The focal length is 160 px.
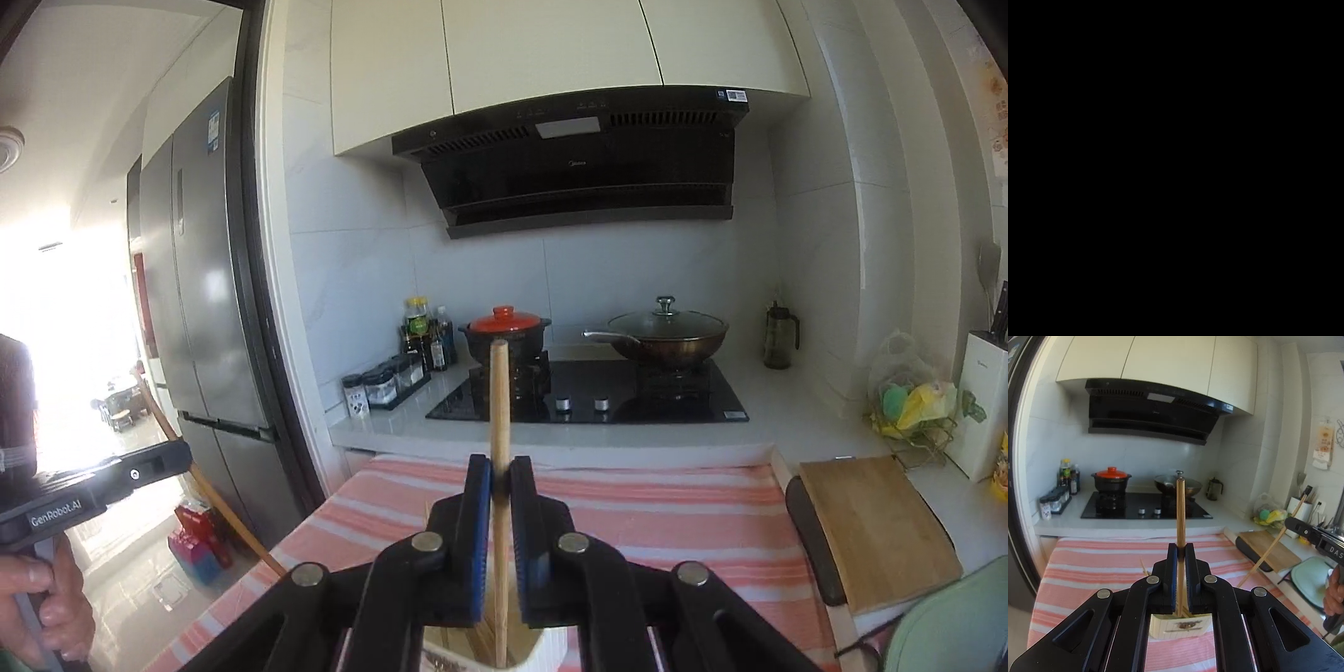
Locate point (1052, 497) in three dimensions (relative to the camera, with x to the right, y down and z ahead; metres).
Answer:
(-0.637, -0.035, 0.640)

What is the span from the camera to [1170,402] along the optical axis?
85.7 cm

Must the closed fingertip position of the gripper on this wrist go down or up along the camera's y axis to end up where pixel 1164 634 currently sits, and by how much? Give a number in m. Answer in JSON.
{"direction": "down", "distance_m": 0.280}

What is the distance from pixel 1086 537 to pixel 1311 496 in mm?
1321

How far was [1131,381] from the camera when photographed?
629mm

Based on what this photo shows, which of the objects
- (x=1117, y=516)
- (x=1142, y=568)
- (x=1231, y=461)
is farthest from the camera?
(x=1231, y=461)

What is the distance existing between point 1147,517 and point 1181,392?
2.370 feet

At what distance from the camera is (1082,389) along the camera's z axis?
2.262ft

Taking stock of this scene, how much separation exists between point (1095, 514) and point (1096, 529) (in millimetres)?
136

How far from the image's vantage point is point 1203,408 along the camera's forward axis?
0.904 m

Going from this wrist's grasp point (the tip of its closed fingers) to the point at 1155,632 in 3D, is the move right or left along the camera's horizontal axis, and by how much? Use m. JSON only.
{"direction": "left", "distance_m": 0.055}

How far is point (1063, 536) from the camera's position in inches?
23.64

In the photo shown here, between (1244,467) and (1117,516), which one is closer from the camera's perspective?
(1117,516)

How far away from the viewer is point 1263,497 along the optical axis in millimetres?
974

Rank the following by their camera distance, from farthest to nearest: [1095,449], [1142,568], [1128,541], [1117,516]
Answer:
[1095,449] > [1117,516] > [1128,541] > [1142,568]

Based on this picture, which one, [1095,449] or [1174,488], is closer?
[1174,488]

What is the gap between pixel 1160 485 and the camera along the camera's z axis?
3.098 ft

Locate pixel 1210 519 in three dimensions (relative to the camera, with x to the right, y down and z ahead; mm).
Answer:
(203, 96, 933)

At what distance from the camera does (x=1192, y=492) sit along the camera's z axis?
97.1cm

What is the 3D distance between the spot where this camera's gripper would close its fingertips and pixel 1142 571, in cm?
47.2

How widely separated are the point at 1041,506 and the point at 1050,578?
0.381 metres

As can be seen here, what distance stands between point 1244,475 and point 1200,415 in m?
0.522

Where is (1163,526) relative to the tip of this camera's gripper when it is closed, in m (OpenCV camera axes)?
(-0.062, 0.072, 0.650)

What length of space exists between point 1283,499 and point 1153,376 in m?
1.099

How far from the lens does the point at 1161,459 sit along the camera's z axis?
1218 mm

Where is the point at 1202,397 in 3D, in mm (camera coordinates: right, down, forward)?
(149, -625, 773)

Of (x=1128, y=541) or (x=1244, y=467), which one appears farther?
(x=1244, y=467)
